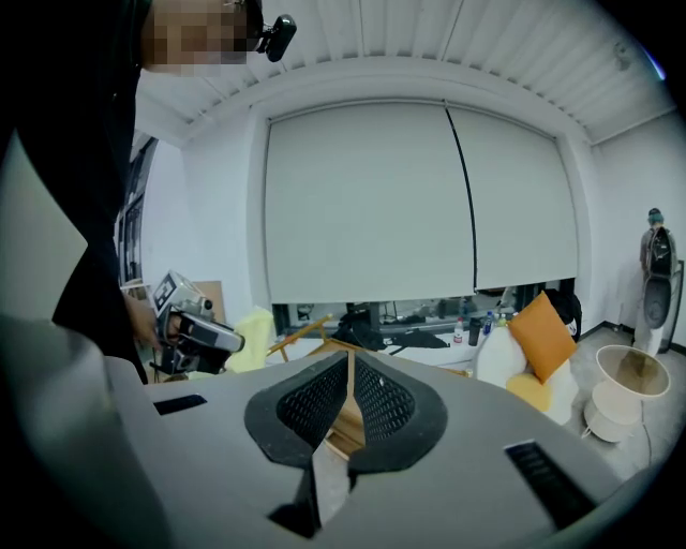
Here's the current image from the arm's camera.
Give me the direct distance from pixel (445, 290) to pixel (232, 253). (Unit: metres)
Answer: Looks like 1.716 metres.
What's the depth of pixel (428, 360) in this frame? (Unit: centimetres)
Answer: It's about 100.6 centimetres away.
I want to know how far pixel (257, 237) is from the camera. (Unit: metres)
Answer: 1.218 metres or so.
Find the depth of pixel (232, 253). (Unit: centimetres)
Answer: Its depth is about 113.6 centimetres.
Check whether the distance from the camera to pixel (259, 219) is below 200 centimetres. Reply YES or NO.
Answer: YES.
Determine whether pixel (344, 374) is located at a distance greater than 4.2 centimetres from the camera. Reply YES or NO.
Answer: YES.
